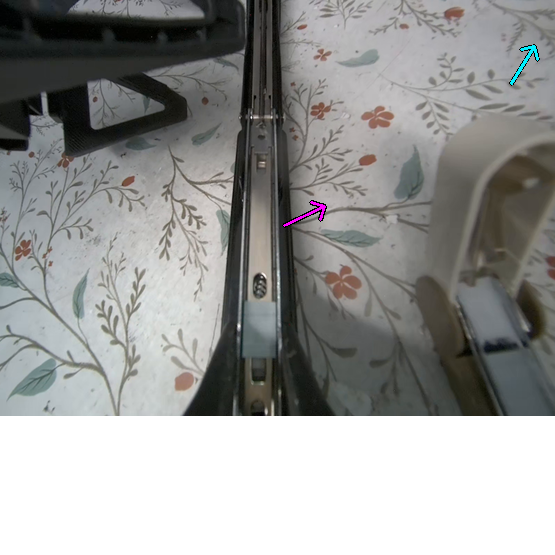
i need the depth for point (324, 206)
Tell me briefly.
Approximately 135 millimetres.
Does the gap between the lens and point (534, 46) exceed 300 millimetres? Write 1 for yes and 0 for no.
0
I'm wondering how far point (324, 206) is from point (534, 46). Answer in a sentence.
That's roughly 149 millimetres.
